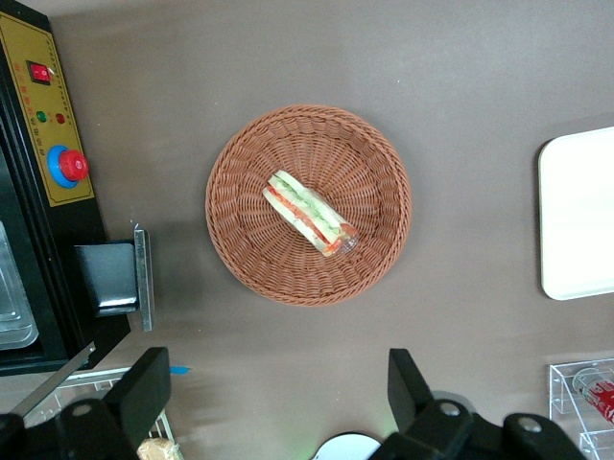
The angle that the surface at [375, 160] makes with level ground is 61°.
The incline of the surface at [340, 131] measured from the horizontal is 61°.
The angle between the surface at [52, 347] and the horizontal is 4°.
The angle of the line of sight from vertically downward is 15°.
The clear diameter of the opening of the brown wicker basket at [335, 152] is 27.3 cm.
